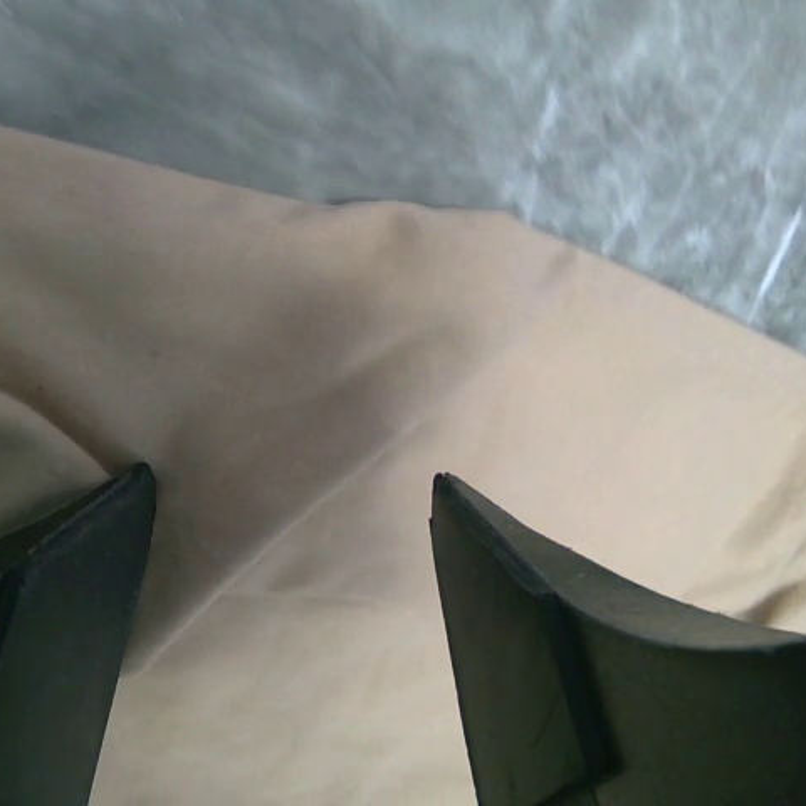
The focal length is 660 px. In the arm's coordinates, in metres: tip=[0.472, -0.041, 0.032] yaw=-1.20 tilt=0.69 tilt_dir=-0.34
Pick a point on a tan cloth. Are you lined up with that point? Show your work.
Tan cloth: at (20, 314)
Spot straight below the gripper: (261, 458)
Gap right in the picture ≈ -0.048 m
Gap up in the picture ≈ 0.041 m
Picture right, in the arm's axes = (cos(yaw), sin(yaw)) = (cos(-1.20), sin(-1.20)) = (0.362, -0.932)
Picture up, in the arm's axes = (-sin(yaw), cos(yaw)) = (0.932, 0.362)
Move = gap right × picture right + gap up × picture up = -0.048 × (0.362, -0.932) + 0.041 × (0.932, 0.362) = (0.021, 0.060) m
Target = tip + move = (0.472, -0.041) + (0.021, 0.060) = (0.493, 0.019) m
Distance to move = √(0.021² + 0.060²) = 0.064 m
Lined up (within 0.02 m)? 0.064 ≥ 0.02, so no
